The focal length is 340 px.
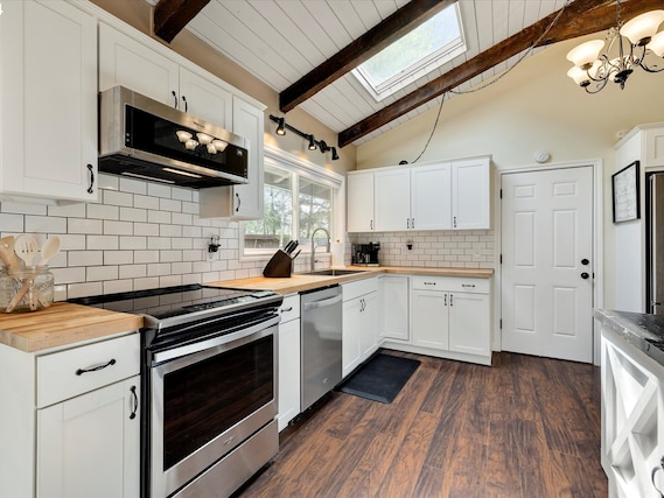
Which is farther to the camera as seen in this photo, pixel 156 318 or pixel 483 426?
pixel 483 426

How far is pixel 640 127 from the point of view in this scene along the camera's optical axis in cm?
290

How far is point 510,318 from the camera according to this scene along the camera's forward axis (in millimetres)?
3883

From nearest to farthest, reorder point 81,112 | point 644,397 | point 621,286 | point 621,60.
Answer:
point 644,397 < point 81,112 < point 621,60 < point 621,286

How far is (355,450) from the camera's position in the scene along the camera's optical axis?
202cm

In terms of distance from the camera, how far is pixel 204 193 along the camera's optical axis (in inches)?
88.6

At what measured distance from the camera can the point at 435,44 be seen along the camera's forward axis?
10.5 ft

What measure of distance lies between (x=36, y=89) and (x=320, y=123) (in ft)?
9.22

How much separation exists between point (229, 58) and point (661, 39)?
8.67ft

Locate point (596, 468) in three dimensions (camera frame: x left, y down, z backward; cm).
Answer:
(-145, 120, -188)

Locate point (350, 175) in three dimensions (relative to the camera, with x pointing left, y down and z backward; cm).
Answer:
(-23, -94, -430)

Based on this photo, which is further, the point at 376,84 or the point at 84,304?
the point at 376,84

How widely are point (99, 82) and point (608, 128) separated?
4.36 m

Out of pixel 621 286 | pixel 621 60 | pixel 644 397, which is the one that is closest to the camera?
pixel 644 397

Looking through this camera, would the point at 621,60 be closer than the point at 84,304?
No

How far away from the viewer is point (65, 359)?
103 cm

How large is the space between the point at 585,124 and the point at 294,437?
4.07m

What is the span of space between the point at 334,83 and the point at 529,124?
2.23 m

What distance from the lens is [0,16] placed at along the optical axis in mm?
1139

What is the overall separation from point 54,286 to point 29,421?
2.25ft

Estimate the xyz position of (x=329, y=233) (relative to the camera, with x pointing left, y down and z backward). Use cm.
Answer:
(3, -19, -418)

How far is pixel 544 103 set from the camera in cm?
370

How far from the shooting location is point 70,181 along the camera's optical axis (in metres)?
1.34
